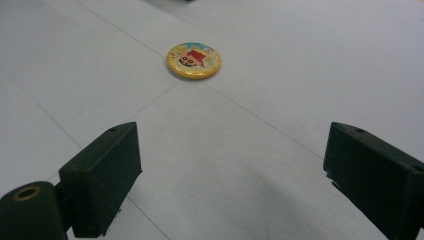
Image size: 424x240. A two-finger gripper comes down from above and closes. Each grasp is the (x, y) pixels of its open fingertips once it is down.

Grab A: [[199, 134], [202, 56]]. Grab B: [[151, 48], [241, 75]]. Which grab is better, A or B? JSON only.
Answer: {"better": "B", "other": "finger_hits_object"}

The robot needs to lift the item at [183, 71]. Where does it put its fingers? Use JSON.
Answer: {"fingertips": [[192, 34], [195, 98]]}

